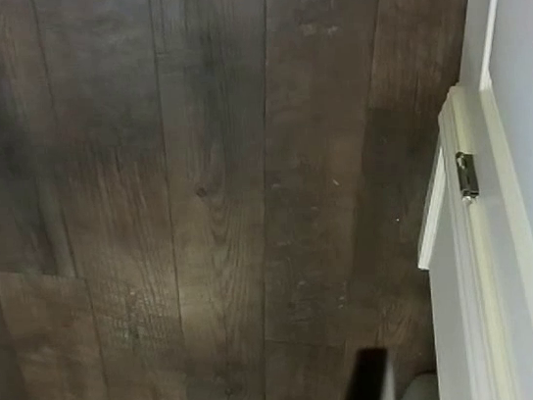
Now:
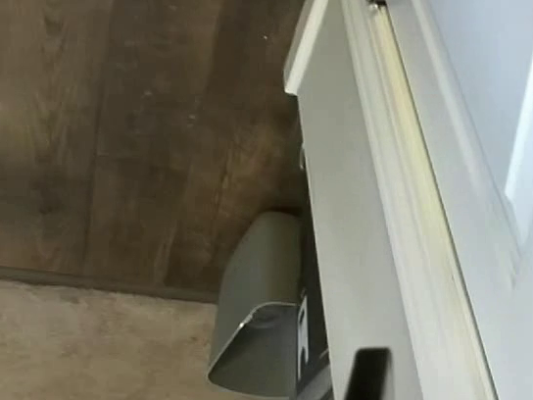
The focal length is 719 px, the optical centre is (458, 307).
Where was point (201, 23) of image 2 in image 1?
[340, 217]
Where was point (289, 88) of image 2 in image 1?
[422, 264]
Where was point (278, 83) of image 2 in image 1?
[413, 259]
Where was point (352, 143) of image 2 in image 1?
[458, 329]
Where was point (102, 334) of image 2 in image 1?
out of view
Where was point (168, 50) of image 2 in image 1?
[314, 244]
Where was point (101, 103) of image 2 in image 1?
[264, 296]
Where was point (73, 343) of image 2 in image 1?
out of view
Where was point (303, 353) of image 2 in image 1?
out of view
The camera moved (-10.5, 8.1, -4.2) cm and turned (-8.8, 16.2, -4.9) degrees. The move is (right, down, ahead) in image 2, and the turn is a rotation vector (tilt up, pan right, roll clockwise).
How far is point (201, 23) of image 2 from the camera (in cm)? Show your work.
Match in image 1: (340, 217)
Lens distortion: small
Corrected for the turn = (340, 217) rotated by (8.8, -16.2, 4.9) degrees = (121, 66)
Parallax in x = 121 − 201 = -80 px
Pixels from centre = 121 − 458 = -337 px
Depth = (focal length × move right − pixels from centre × move ahead) / parallax = (719 × (-10.5) − (-337) × (-4.2)) / (-80) = (-7549.5 − 1415.4) / (-80) = -8964.9 / (-80) = 112.1 cm
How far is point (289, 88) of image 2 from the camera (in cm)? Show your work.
Match in image 1: (422, 264)
Lens distortion: small
Corrected for the turn = (422, 264) rotated by (8.8, -16.2, 4.9) degrees = (215, 133)
Parallax in x = 215 − 289 = -74 px
Pixels from centre = 215 − 458 = -243 px
Depth = (focal length × move right − pixels from centre × move ahead) / parallax = (719 × (-10.5) − (-243) × (-4.2)) / (-74) = (-7549.5 − 1020.6) / (-74) = -8570.1 / (-74) = 115.8 cm
